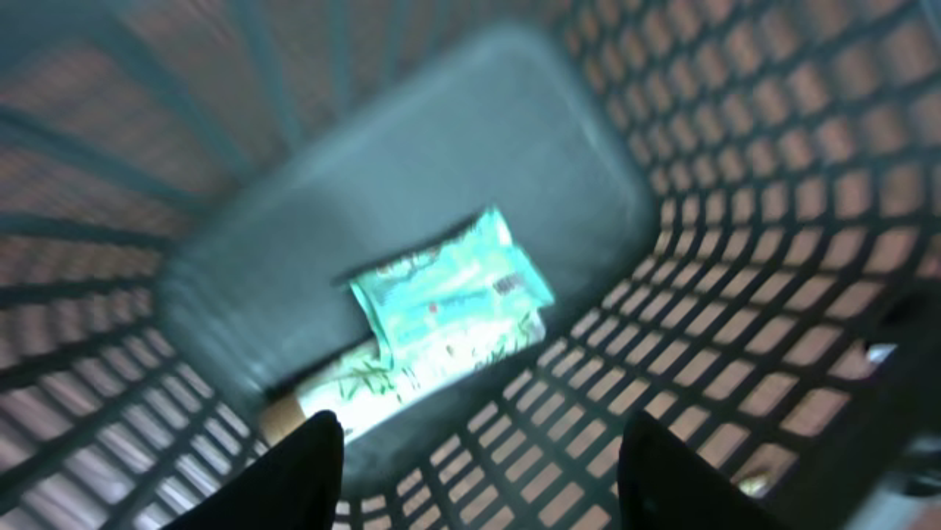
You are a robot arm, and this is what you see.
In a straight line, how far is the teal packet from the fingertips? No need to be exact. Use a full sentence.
The teal packet lies roughly 10 inches from the fingertips.
